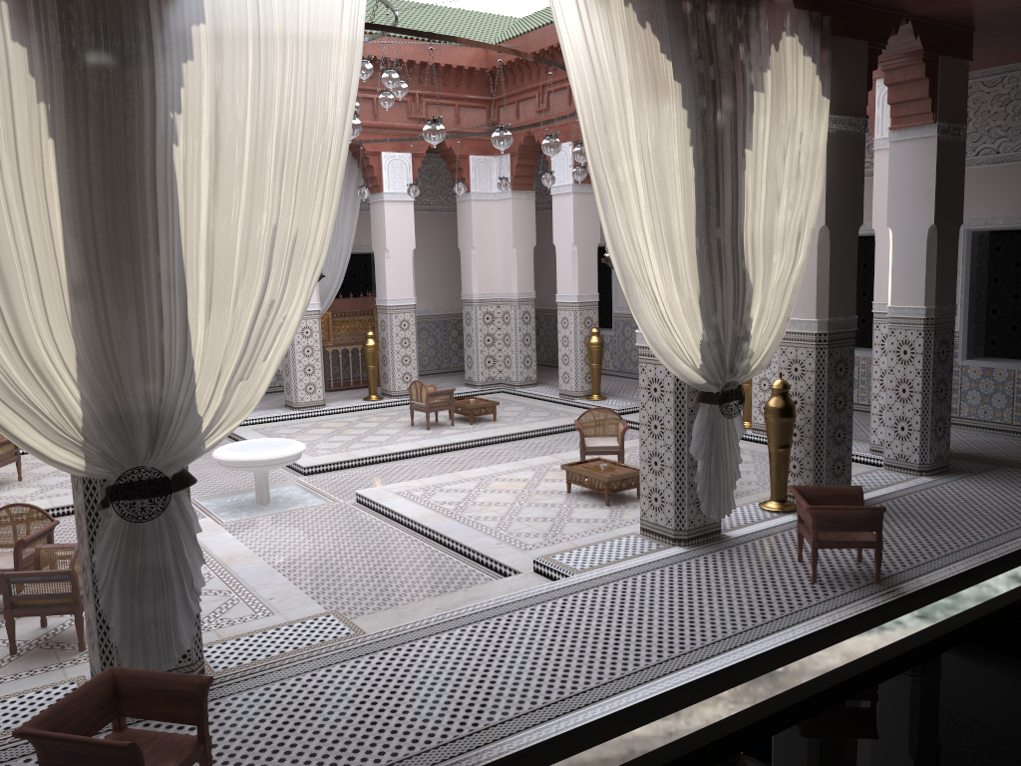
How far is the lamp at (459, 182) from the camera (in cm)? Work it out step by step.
Endpoints: (460, 141), (460, 196)
Physical span ≈ 33.2 cm
Apparent span = 196 − 141 = 55 px
Focal length ≈ 880 px
Depth = focal length × physical span ÷ apparent span = 880 × 33.2 ÷ 55 = 531.2 cm
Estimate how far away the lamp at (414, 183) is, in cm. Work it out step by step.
Endpoints: (410, 144), (419, 195)
Physical span ≈ 32.2 cm
Apparent span = √((419 − 410)² + (195 − 144)²) = 52 px
Depth = focal length × physical span ÷ apparent span = 880 × 32.2 ÷ 52 = 544.9 cm
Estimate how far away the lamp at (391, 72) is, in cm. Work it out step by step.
Endpoints: (389, 0), (389, 91)
Physical span ≈ 39.3 cm
Apparent span = 91 − 0 = 91 px
Depth = focal length × physical span ÷ apparent span = 880 × 39.3 ÷ 91 = 380.0 cm
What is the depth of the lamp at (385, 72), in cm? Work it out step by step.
Endpoints: (385, 36), (384, 109)
Physical span ≈ 35.2 cm
Apparent span = √((385 − 384)² + (109 − 36)²) = 73 px
Depth = focal length × physical span ÷ apparent span = 880 × 35.2 ÷ 73 = 424.3 cm
